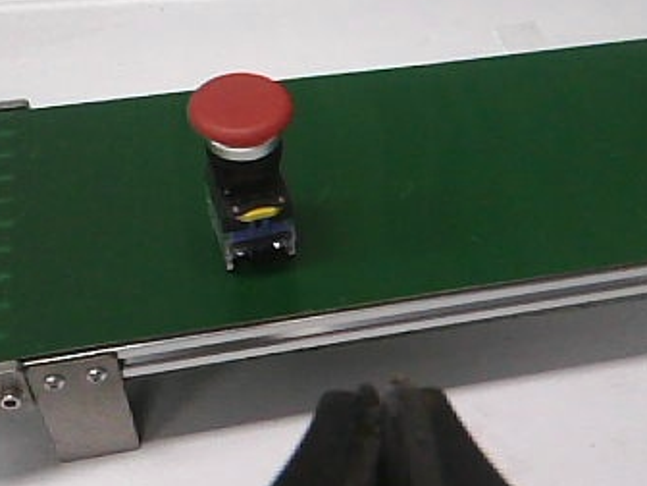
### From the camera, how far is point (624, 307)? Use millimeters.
460 mm.

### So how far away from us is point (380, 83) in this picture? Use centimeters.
47.3 cm.

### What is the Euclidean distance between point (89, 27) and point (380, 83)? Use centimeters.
23.4 cm.

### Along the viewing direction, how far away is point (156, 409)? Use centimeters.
42.5 cm.

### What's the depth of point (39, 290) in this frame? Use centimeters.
38.3 cm.

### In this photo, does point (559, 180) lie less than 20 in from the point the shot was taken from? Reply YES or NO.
YES.

